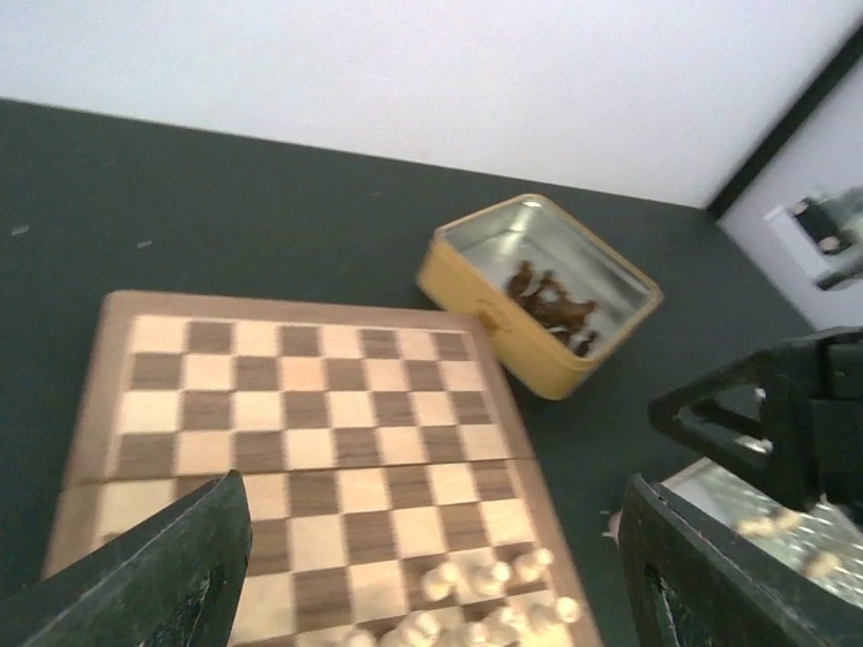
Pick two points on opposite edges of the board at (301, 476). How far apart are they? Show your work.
Real size ≈ 29.2 cm
Edges: (68, 460), (546, 493)
Apparent size = √((546 - 68)² + (493 - 460)²) = 479 px
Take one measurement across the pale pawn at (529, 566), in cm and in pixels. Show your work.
Real size ≈ 2.3 cm
Edges: (517, 572), (552, 558)
Apparent size = √((552 - 517)² + (572 - 558)²) = 38 px
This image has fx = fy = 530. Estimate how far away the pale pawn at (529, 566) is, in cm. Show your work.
Distance from the camera = focal length × real size / apparent size = 530 × 2.3 / 38 = 32.1 cm
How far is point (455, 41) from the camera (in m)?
0.595
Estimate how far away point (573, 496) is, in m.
0.406
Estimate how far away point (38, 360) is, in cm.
33.8
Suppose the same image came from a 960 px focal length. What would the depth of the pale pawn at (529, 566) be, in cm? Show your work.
Distance from the camera = focal length × real size / apparent size = 960 × 2.3 / 38 = 58.1 cm
